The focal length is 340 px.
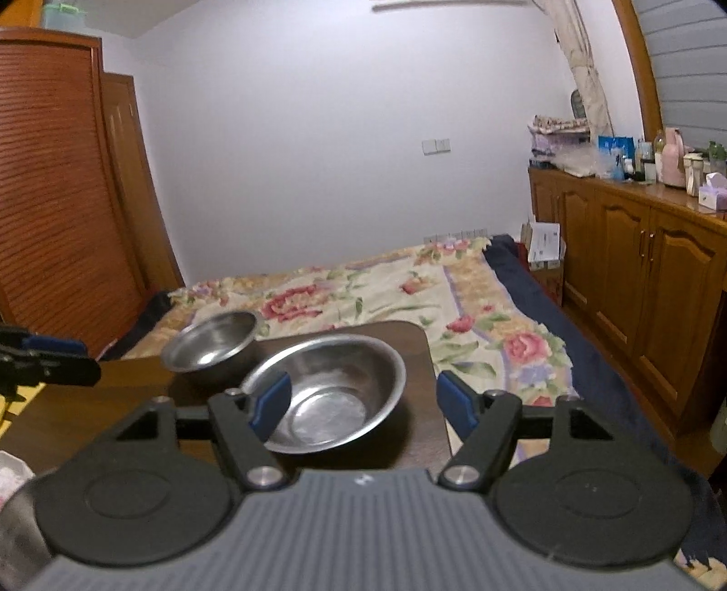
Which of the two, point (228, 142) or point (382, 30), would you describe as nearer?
point (382, 30)

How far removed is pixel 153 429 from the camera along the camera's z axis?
70 millimetres

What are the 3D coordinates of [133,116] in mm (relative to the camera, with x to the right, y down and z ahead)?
(-1592, -1260, 1646)

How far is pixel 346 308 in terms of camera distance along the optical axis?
1.047 metres

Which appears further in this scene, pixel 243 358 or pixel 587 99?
pixel 587 99

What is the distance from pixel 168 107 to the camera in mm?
1723

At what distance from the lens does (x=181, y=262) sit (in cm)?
219.1

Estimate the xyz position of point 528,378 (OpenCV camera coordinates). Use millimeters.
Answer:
(319, 155, 591)

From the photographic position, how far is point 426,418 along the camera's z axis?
0.232 metres

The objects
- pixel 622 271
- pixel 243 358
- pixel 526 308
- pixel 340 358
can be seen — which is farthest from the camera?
pixel 622 271

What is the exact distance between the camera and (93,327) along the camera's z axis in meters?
0.934

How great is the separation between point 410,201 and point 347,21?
122.8 cm

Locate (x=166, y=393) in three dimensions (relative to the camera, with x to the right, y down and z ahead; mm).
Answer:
(-225, 106, 322)

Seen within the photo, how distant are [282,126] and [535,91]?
158.5 cm

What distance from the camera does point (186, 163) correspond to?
189.3 cm

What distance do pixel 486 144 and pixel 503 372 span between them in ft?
5.394

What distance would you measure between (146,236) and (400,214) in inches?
65.14

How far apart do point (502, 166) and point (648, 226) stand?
45.70 inches

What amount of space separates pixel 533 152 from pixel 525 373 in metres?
1.701

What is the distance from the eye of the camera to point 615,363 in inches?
44.29

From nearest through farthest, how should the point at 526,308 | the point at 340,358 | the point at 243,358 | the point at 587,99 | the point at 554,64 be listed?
the point at 340,358 → the point at 243,358 → the point at 526,308 → the point at 587,99 → the point at 554,64

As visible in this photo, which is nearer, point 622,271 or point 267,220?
point 622,271

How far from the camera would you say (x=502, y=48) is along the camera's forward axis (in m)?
1.505
